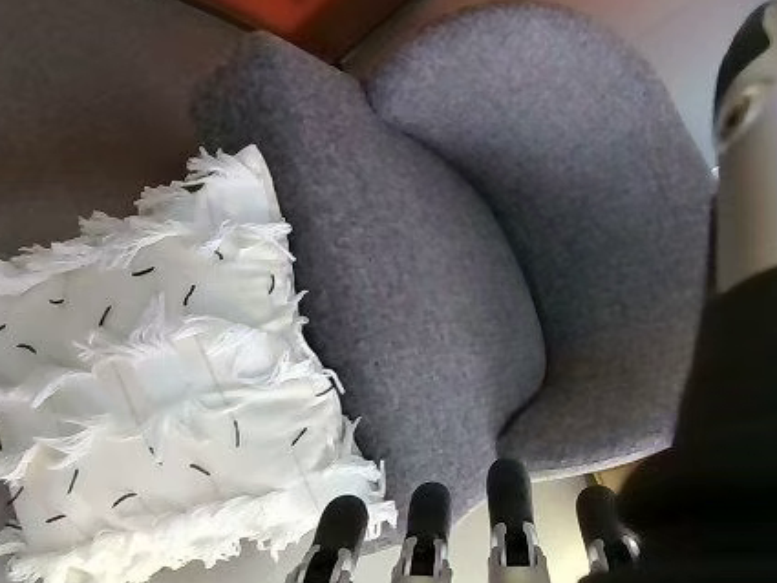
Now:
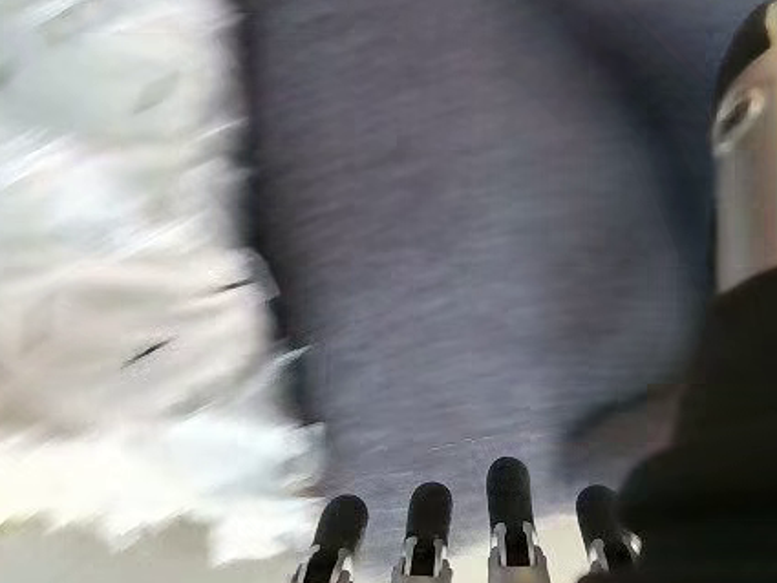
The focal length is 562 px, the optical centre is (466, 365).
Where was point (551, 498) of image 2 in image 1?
hidden
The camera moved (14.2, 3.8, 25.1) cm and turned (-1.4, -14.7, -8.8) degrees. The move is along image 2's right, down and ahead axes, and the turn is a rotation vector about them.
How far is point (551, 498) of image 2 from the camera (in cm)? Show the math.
Same point in image 1: hidden, so can't triangulate
Depth ~ 45.1 cm
